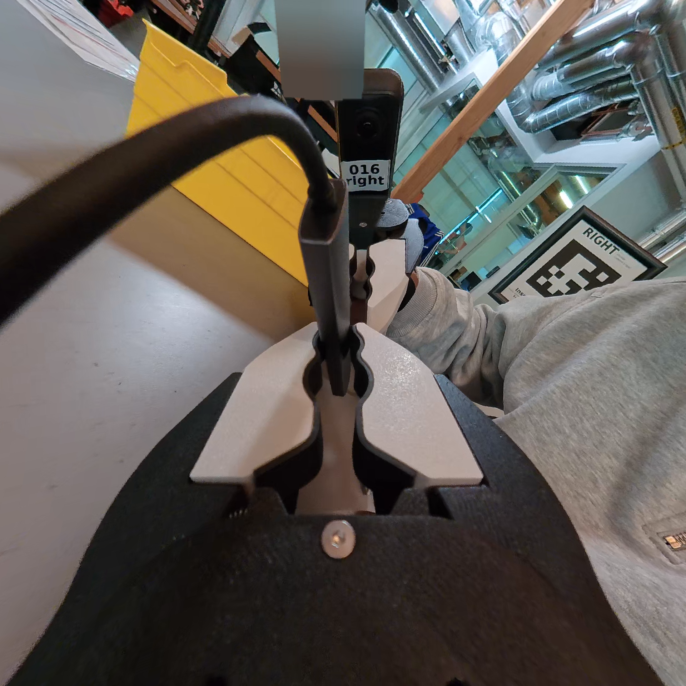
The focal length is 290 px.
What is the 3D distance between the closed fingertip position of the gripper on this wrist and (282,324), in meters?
0.140

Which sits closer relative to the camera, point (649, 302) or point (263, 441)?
point (263, 441)

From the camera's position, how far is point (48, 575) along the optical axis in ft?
0.286

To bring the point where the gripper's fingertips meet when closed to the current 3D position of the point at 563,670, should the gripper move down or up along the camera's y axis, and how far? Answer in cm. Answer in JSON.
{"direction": "down", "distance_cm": 5.2}

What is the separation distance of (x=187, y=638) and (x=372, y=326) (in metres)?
0.148

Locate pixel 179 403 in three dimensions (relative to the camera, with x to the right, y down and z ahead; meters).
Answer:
(-0.086, 0.032, 0.151)

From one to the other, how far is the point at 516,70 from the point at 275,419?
329.3 centimetres

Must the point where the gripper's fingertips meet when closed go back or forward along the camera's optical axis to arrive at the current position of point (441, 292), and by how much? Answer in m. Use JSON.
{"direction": "forward", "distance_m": 0.186}

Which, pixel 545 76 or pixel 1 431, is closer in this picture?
pixel 1 431

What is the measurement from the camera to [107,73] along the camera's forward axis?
1.262 feet

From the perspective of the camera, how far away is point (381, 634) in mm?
40

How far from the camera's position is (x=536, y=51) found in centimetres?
215.4

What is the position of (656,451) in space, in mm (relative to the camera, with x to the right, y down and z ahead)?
(243, 84, 223)

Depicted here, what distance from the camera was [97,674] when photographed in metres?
0.037

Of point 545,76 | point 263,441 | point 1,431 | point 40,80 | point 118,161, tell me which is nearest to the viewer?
point 118,161

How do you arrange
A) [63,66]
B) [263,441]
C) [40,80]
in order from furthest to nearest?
[63,66] → [40,80] → [263,441]

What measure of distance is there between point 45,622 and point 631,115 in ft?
14.411

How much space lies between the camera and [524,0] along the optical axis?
2764 mm

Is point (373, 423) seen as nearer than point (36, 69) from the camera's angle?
Yes

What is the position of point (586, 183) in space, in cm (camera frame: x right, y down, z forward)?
(267.9, -175.7, 316.2)

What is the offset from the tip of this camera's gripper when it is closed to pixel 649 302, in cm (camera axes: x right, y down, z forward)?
(30.4, -3.0, 14.0)

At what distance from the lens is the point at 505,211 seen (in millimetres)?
3651

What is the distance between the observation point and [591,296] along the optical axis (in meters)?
0.343

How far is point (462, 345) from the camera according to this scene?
1.228 feet

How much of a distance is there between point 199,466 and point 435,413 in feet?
0.198

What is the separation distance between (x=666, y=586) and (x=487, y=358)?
0.926ft

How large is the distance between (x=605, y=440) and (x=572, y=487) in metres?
0.051
